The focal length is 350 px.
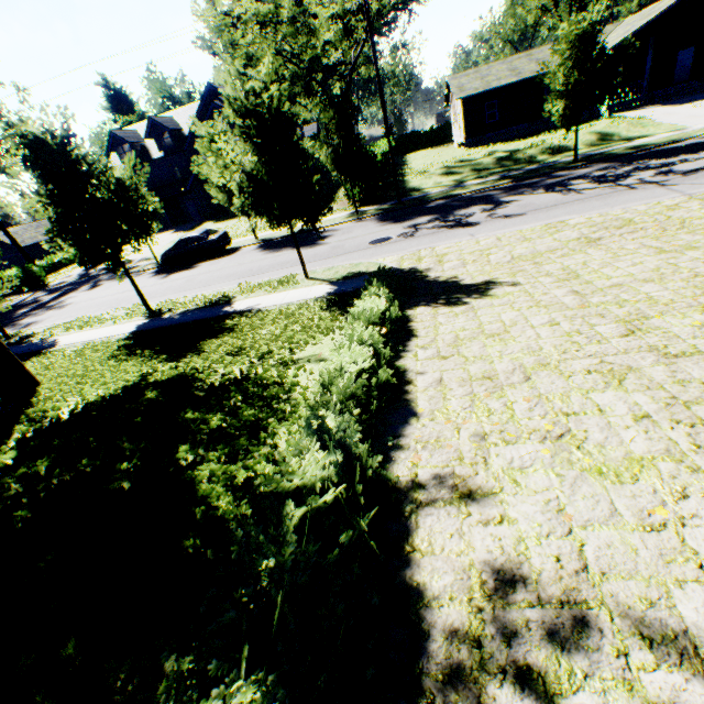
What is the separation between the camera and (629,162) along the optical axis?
16.2m

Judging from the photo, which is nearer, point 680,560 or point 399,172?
point 680,560

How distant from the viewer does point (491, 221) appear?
44.3ft

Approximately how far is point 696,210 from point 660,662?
11.8m

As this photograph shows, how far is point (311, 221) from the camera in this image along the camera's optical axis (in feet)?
39.6

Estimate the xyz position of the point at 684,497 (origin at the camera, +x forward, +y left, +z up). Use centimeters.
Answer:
(273, -258, -113)

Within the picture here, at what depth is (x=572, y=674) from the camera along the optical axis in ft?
6.50

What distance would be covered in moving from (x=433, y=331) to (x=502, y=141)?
35807 mm

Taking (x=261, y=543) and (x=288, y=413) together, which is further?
(x=288, y=413)

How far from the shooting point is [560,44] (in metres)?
16.1

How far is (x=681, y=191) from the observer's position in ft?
36.1

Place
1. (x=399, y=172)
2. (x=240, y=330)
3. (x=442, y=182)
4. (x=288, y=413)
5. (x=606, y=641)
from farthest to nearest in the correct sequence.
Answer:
(x=399, y=172)
(x=442, y=182)
(x=240, y=330)
(x=288, y=413)
(x=606, y=641)

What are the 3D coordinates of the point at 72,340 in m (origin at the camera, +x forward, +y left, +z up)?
(13.72, 10.91, 0.45)

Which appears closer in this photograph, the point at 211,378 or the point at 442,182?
the point at 211,378

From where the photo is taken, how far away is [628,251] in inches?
322

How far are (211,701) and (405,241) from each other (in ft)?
46.5

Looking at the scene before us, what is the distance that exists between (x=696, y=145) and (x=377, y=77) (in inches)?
595

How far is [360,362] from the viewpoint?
4914mm

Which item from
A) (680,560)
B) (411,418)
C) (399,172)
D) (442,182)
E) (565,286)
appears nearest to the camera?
(680,560)

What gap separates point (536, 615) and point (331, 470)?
1766 mm

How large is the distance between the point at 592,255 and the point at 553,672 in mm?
9022

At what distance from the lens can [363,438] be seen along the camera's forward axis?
400cm

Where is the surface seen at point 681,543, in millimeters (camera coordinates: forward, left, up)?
(2445, -2289, -1333)
